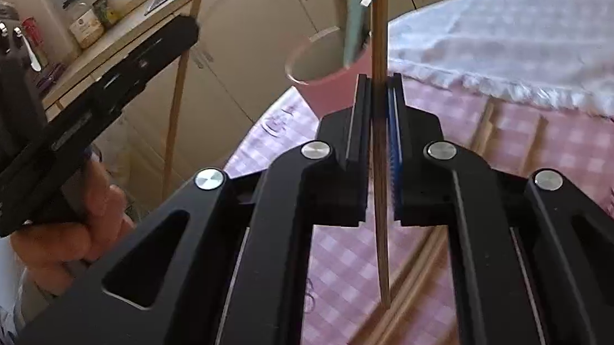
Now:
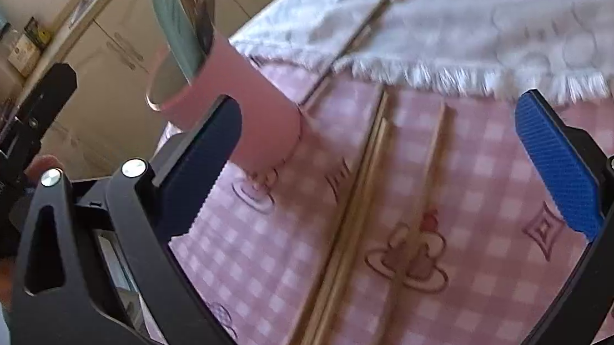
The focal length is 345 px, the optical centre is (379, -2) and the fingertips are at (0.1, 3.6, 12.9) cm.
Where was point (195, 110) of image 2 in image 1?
[341, 90]
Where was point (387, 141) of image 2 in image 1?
[491, 140]
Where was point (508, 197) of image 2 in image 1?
[585, 184]
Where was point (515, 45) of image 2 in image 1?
[595, 75]
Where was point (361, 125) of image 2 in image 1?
[468, 127]
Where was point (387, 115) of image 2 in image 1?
[492, 120]
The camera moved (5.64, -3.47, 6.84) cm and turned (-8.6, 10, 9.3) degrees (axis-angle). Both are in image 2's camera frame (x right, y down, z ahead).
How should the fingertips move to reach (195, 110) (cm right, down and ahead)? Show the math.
Same point in image 1: (341, 90)
Lens distortion: too large to triangulate
Depth ~ 19.6 cm
Right of the camera ~ -12.3 cm
Down from the camera ~ 7.4 cm
From the fingertips = (right, down, depth) - fingertips = (-12.3, 7.4, 19.6) - (0.1, 3.6, 12.9) = (-12.4, 3.8, 6.7) cm
Would closing now pinch that exact spot? no
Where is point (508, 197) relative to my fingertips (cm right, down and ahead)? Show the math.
Same point in image 1: (585, 184)
Lens distortion: large, but it mostly cancels out here
Without the rotation = (585, 184) rotated by (8.6, -10, -9.3) degrees = (521, 84)
Shift in y = 84 - 197 = -113 px
Pixels from centre = 84 - (-2) = 86 px
Depth = (focal length * move down - pixels from centre * move ahead) / shift = (345 * (-3.47) - 86 * 6.84) / (-113) = (-1197.15 - 588.24) / (-113) = -1785.39 / (-113) = 15.8 cm
Right of the camera ~ 7.2 cm
Down from the camera ~ 11.1 cm
From the fingertips = (right, down, depth) - fingertips = (7.2, 11.1, 15.8) - (0.1, 3.6, 12.9) = (7.1, 7.5, 2.9) cm
Would closing now pinch that exact spot? no
